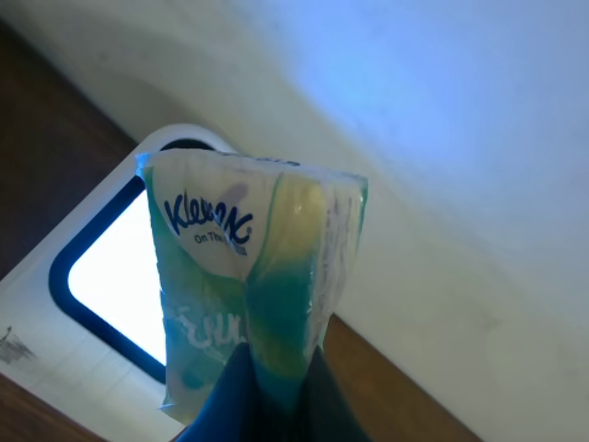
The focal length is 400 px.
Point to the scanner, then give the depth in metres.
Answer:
[107,276], 0.150 metres

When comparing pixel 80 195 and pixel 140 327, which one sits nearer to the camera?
pixel 140 327

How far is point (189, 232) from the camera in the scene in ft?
0.29

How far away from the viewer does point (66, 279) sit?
144 mm

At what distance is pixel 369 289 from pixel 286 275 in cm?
20.9

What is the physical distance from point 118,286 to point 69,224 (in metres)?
0.03

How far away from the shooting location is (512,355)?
0.27 metres

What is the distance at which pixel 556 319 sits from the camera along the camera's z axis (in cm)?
23.0

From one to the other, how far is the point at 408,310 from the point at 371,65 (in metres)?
0.17

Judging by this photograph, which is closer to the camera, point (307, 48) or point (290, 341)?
point (290, 341)

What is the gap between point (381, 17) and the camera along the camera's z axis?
154 mm

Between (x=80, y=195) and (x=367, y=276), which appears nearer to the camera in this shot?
(x=80, y=195)

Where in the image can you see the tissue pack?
(242, 295)

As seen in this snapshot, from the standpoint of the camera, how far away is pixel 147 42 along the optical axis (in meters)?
0.20

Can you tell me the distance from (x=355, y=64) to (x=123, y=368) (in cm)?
15.5

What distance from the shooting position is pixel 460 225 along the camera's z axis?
209mm

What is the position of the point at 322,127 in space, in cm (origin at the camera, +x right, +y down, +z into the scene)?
(1.3, -4.7, 19.8)

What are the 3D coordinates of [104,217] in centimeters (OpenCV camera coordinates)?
(-7.5, -0.1, 15.3)

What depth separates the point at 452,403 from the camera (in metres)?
0.34
